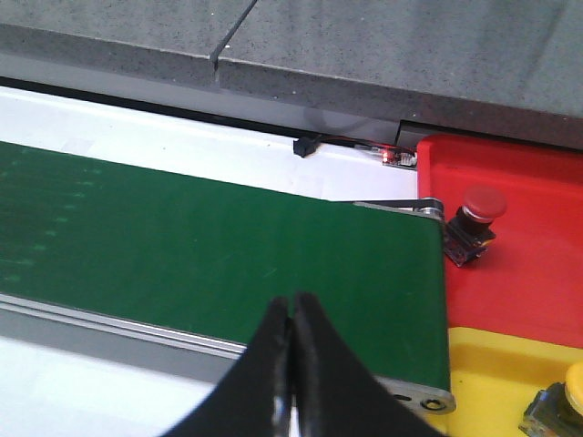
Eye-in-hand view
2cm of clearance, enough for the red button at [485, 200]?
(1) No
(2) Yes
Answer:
(1) No
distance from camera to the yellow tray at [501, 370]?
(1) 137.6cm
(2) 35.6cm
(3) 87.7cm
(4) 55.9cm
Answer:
(2) 35.6cm
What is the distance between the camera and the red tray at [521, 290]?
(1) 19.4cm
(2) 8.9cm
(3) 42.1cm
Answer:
(3) 42.1cm
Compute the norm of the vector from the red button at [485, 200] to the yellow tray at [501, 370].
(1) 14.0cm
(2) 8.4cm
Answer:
(1) 14.0cm
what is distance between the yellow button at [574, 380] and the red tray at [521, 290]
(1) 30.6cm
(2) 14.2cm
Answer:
(2) 14.2cm
